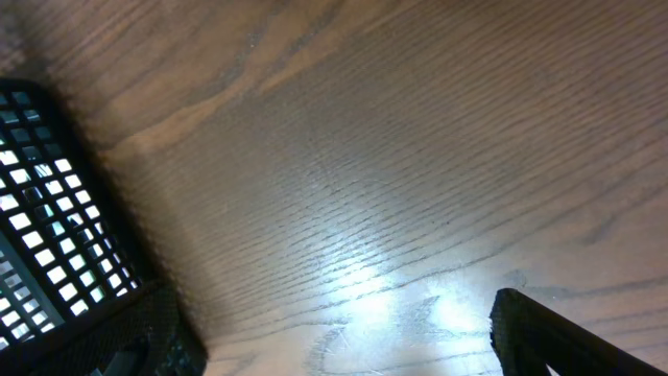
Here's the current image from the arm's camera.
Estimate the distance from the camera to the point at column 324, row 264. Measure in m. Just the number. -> 0.248
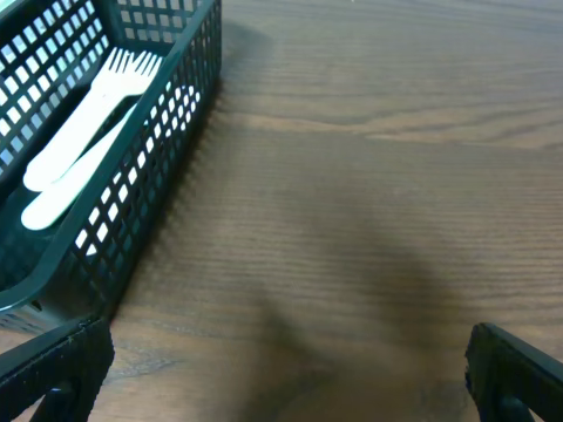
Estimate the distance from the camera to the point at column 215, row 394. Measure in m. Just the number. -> 0.192
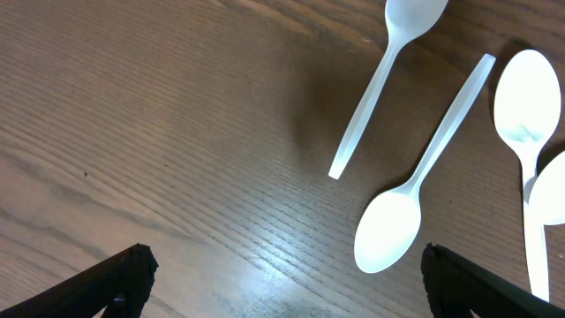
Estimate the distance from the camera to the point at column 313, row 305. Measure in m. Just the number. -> 0.217
